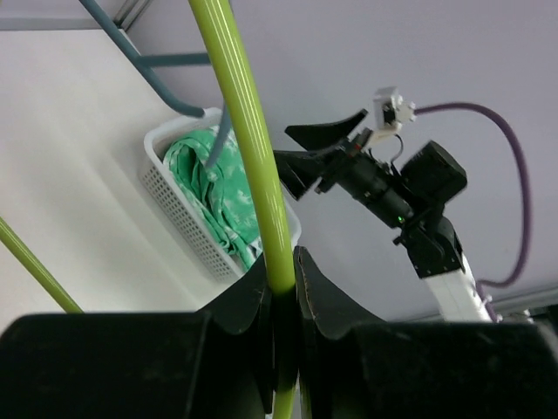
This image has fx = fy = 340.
How far apart are point column 13, row 157 and point column 161, row 272 in real space, point to point in mm?
Answer:
~282 mm
How far apart are point column 109, row 182 and point column 194, row 221 in real space, point to point in mm?
Answer:
~165 mm
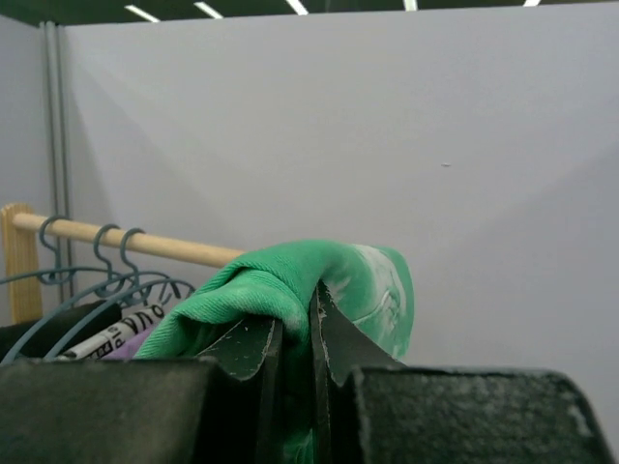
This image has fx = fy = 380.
How far apart are point column 395, row 44 and point column 355, row 238 in real space, point to point in mm?
Answer:
~318 mm
How far apart are point column 486, row 231 and point column 425, row 96 in real space, point to point in mm?
Answer:
~234 mm
